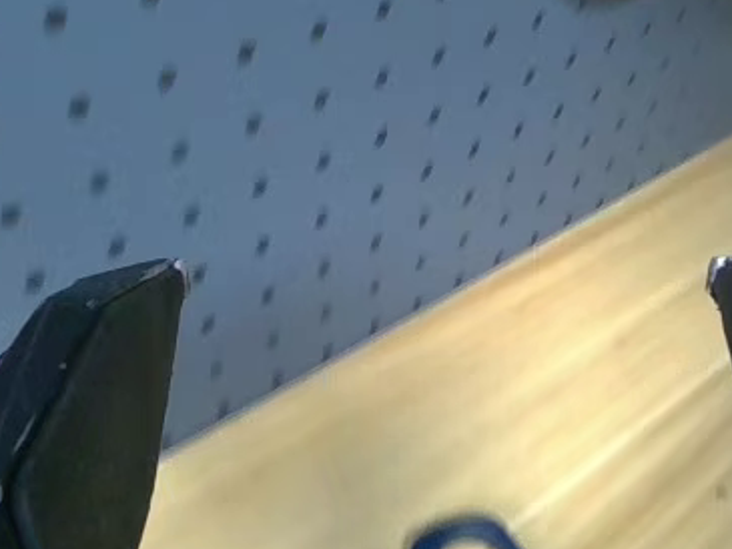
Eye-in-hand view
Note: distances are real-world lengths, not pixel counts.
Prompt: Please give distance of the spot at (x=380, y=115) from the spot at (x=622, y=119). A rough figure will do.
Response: around 151 millimetres

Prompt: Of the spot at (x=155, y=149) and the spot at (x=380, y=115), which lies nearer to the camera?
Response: the spot at (x=155, y=149)

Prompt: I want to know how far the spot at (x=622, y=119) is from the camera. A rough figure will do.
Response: around 374 millimetres

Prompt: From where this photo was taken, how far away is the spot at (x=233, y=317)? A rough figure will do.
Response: around 303 millimetres

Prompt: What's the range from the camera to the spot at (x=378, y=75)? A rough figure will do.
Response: around 270 millimetres

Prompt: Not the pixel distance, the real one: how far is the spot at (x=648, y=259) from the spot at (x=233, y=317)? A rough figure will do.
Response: around 205 millimetres

